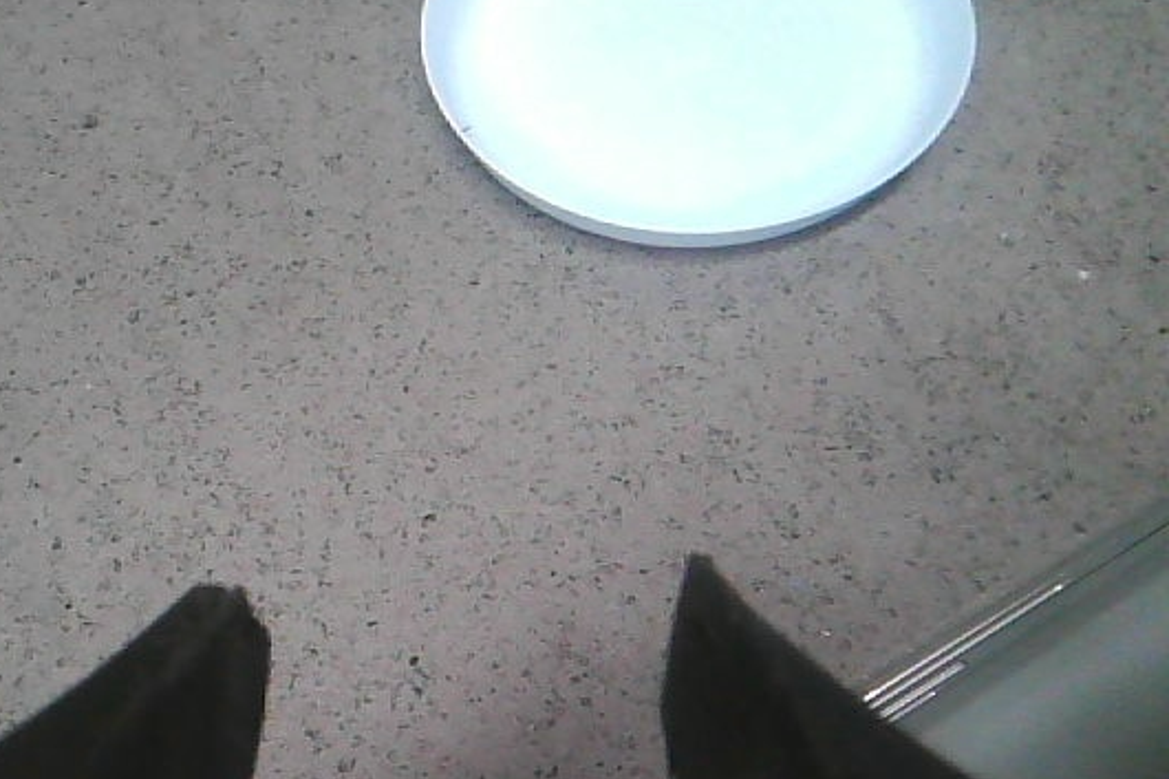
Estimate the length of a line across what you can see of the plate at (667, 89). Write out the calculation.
Actual span ≈ 17.1 cm
Edge pixels: (433, 91), (964, 91)
Apparent span = 964 - 433 = 531 px
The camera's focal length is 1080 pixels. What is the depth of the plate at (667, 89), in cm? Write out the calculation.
Distance from the camera = focal length · actual span / apparent span = 1080 · 17.1 / 531 = 34.8 cm
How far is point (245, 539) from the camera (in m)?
0.311
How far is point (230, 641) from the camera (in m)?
0.111
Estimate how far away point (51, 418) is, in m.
0.336
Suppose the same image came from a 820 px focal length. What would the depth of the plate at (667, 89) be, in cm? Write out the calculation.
Distance from the camera = focal length · actual span / apparent span = 820 · 17.1 / 531 = 26.4 cm
